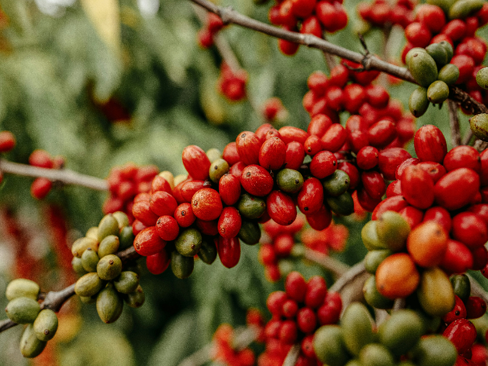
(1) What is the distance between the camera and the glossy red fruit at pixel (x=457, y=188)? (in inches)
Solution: 4.7 in
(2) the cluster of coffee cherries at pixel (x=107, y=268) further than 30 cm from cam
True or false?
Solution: False
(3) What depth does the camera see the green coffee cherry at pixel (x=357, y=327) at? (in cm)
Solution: 11.1 cm
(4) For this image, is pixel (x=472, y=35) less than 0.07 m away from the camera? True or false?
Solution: False
